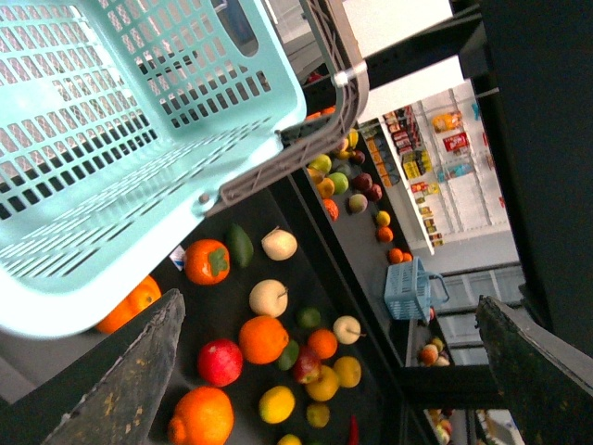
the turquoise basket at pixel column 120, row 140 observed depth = 42.5 cm.
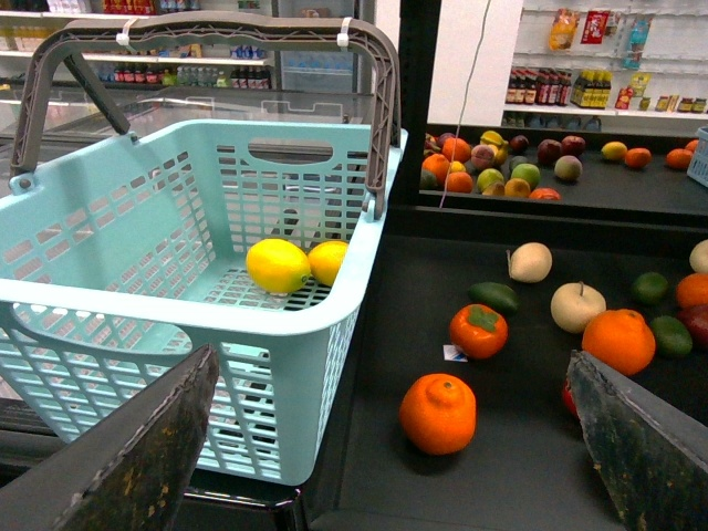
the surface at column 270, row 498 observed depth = 33.3 cm.
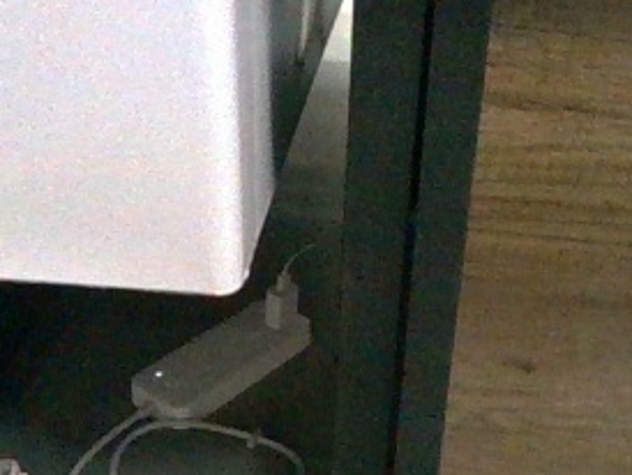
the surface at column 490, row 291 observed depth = 55.5 cm.
